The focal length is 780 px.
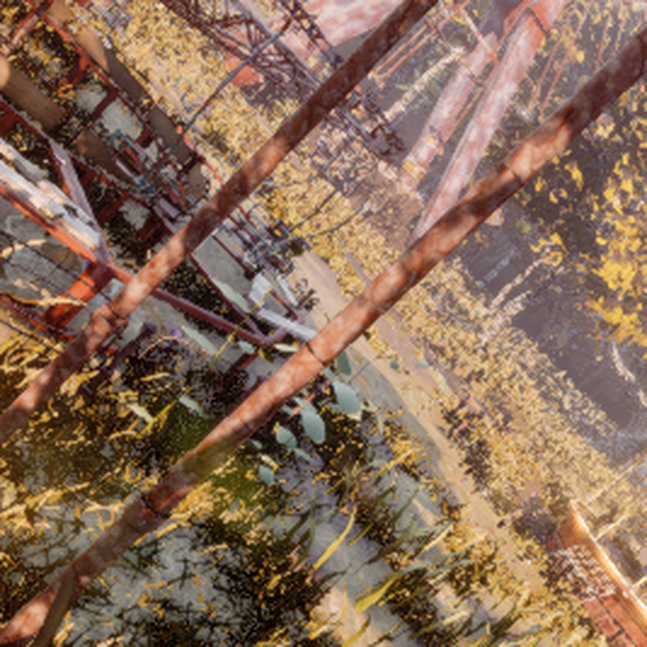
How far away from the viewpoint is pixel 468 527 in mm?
15734

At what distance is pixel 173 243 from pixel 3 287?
15.5 feet

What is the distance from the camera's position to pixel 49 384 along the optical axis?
20.4ft

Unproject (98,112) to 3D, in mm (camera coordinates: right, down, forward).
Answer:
(-4165, -3776, 17005)

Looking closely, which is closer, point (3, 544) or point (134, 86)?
point (3, 544)

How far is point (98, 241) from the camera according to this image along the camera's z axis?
9397 mm

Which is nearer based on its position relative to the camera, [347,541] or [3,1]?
[347,541]

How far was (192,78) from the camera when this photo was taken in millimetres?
31575

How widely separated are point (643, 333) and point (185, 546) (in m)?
39.2

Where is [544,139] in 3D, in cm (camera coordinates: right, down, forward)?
(107, -84, 384)

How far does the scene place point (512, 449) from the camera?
28.5 m

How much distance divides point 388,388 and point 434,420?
261 centimetres

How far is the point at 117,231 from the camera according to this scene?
12.1 metres

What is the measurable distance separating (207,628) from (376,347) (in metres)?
16.4

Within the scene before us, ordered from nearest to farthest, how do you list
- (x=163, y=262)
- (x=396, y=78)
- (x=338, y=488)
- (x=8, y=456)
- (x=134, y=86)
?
(x=163, y=262)
(x=8, y=456)
(x=338, y=488)
(x=134, y=86)
(x=396, y=78)

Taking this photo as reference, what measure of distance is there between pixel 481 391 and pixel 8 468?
36587mm

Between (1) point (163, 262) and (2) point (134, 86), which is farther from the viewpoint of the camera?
(2) point (134, 86)

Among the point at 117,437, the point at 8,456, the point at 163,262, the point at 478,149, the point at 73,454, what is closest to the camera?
the point at 163,262

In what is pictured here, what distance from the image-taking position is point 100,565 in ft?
14.6

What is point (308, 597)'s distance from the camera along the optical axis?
27.8 ft

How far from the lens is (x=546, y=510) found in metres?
25.6

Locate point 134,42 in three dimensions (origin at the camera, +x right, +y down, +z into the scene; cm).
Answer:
(-575, -852, 2866)

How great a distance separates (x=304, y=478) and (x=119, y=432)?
351 cm
